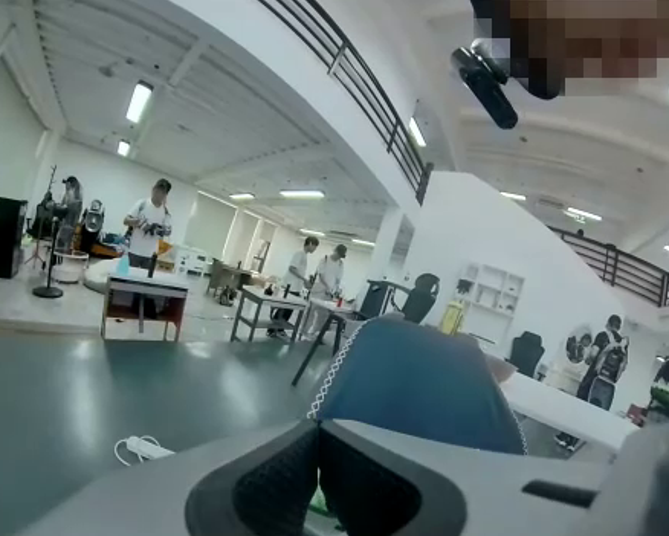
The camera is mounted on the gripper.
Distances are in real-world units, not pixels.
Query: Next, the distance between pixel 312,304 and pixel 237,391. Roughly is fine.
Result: approx. 213 cm
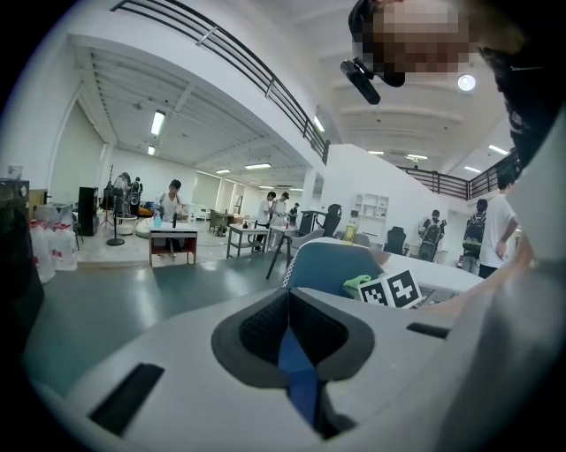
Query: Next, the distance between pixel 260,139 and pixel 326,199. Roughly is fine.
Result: approx. 266 cm
